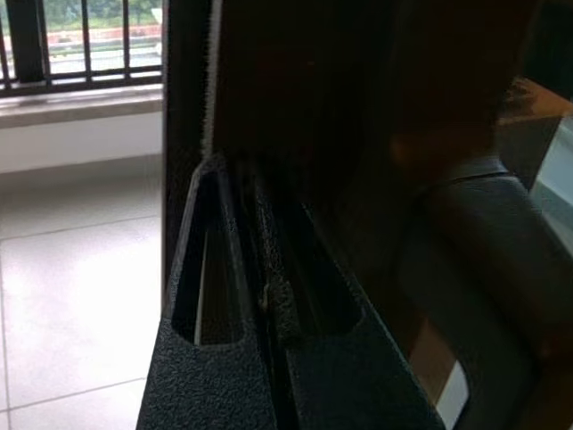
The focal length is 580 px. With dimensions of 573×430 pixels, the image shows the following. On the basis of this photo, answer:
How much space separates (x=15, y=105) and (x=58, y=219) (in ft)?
1.180

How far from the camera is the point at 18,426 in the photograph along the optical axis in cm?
114.6

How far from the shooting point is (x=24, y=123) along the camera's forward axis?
5.187 feet

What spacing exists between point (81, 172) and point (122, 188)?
148 millimetres

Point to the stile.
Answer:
(252, 20)

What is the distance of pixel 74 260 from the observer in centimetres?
151.7

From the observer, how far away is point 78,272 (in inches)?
58.58

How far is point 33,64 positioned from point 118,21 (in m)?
0.290

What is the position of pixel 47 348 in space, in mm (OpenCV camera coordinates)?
(-568, 318, 1300)

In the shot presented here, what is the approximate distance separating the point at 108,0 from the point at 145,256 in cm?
76.2

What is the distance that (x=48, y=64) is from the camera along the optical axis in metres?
1.642

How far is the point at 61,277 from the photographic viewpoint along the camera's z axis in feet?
4.813

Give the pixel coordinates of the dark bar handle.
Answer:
(521,279)

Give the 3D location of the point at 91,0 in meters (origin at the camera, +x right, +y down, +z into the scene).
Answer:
(-0.572, -0.630, 1.575)

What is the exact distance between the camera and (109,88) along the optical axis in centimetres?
173.3

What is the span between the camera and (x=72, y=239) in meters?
1.572
